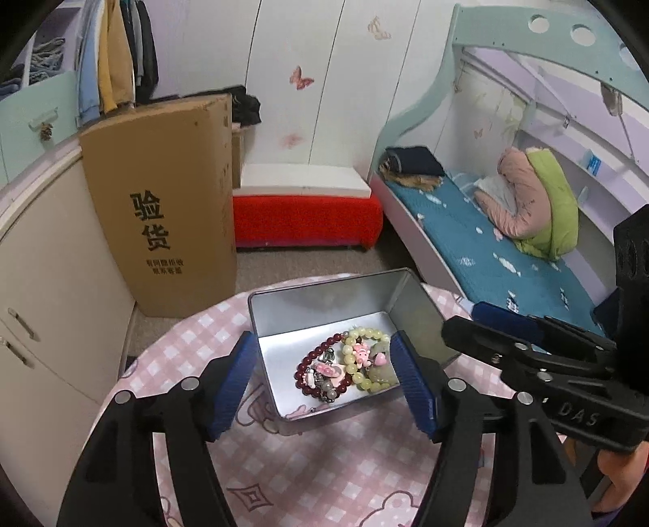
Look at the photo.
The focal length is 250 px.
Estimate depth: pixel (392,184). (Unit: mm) 1260 mm
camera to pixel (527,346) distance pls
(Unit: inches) 3.5 in
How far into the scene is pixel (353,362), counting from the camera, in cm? 20.7 cm
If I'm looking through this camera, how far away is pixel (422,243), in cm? 101.4 cm
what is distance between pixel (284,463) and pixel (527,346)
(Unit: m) 0.179 m
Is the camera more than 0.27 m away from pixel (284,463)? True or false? false
